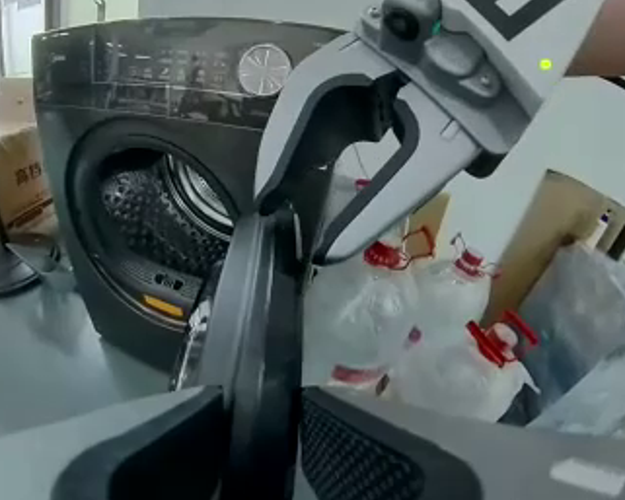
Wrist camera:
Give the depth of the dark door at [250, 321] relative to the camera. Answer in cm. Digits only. 12.0
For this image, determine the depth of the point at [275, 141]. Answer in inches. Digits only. 6.3
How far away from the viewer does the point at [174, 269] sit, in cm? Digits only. 61.9
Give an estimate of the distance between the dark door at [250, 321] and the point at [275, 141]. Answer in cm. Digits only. 10.1
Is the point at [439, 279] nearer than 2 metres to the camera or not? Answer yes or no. Yes.
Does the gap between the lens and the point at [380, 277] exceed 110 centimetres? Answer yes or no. No.
